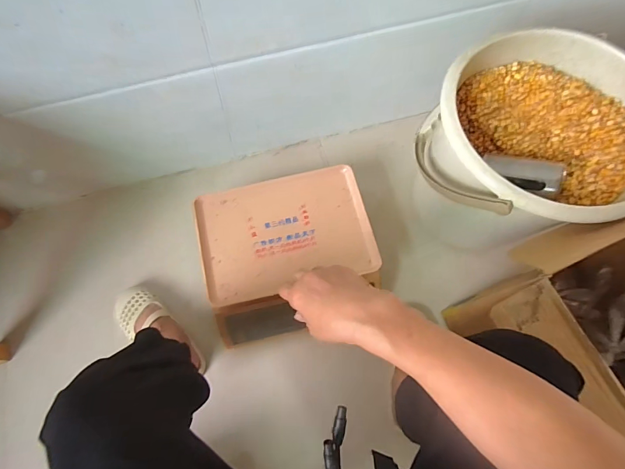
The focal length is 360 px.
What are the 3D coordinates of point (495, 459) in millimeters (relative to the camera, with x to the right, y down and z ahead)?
(140, 174, 291)

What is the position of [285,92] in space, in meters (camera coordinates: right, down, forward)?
(-0.058, -0.295, 0.753)

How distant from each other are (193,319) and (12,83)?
52.1 cm

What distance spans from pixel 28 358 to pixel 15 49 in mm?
624

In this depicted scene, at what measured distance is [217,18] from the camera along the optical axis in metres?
0.55

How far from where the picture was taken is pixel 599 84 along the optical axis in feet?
2.19

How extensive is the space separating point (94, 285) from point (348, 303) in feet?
2.42

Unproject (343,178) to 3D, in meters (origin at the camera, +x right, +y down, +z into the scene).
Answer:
(0.059, -0.112, 0.742)

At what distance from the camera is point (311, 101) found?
2.648 feet

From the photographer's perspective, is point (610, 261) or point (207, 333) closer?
point (610, 261)

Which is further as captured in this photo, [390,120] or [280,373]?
[390,120]

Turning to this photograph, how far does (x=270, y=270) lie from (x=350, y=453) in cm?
35.9

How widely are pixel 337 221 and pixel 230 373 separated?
37.5 centimetres

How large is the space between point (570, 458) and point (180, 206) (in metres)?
0.81

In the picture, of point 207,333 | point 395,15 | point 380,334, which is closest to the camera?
point 380,334

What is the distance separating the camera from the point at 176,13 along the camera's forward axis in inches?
20.07

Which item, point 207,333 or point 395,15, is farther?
point 207,333

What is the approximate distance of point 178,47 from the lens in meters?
0.56

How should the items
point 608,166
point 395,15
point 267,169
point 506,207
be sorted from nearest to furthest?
point 506,207 < point 608,166 < point 395,15 < point 267,169

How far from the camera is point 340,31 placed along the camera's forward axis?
0.69 meters

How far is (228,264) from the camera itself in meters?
0.68

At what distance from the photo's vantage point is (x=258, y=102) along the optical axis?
757 millimetres

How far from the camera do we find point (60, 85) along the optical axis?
0.53 m
